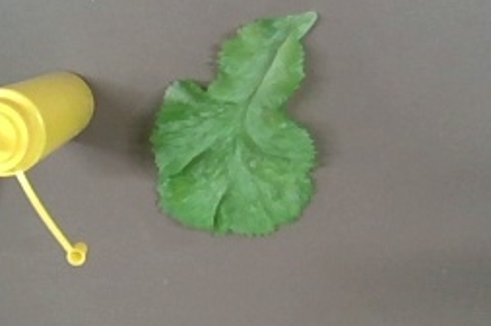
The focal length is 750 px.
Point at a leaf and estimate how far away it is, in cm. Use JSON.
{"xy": [235, 163], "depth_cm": 53.2}
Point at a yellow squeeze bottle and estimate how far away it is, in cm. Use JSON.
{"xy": [16, 125], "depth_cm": 38.6}
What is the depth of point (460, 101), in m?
0.53
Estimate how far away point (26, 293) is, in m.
0.56
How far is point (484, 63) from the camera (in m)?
0.52
